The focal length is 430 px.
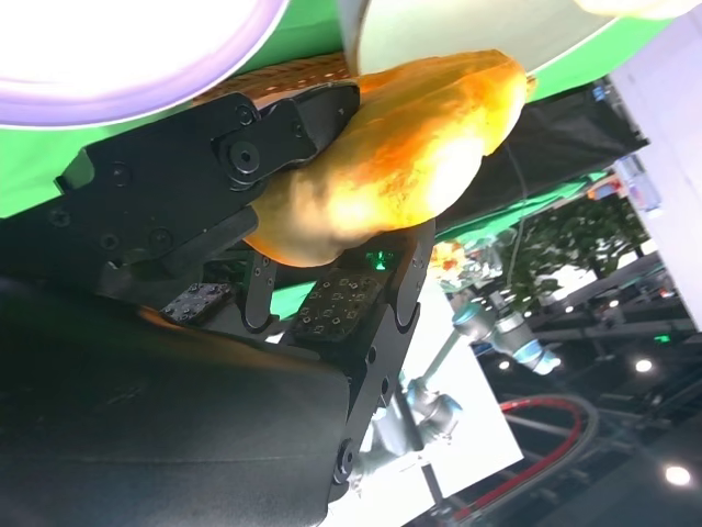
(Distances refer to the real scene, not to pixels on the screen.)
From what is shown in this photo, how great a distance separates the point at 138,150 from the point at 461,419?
179.3 cm

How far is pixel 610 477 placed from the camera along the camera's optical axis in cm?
379.1

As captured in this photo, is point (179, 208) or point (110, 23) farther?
point (110, 23)

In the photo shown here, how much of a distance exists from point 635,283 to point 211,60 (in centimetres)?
678.6

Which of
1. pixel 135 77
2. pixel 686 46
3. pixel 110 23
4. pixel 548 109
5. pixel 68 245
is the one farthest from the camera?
pixel 686 46

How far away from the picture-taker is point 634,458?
12.568ft

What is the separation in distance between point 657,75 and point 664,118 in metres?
0.222

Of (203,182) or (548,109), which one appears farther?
(548,109)

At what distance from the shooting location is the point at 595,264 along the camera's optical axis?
14.104 feet

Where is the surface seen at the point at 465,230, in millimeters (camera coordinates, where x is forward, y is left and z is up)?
(1008, -257, 78)

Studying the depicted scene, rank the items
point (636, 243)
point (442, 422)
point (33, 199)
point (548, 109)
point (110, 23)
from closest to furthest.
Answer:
point (110, 23)
point (33, 199)
point (548, 109)
point (442, 422)
point (636, 243)

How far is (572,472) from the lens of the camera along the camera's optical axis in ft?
13.560

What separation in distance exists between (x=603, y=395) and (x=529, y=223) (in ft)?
8.445

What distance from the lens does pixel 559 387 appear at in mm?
5977

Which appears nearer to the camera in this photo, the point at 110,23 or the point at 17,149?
the point at 110,23

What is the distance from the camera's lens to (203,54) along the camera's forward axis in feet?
0.808

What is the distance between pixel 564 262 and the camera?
4295 millimetres

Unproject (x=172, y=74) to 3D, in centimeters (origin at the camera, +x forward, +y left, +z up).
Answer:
(25.1, 11.0, 11.2)

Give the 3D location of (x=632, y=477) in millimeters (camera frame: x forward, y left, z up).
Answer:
(3646, -2385, -1857)

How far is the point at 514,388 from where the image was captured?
251.01 inches

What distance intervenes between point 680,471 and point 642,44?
4.109m

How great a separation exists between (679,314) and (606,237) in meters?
2.156

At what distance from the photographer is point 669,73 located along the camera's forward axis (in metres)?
2.126
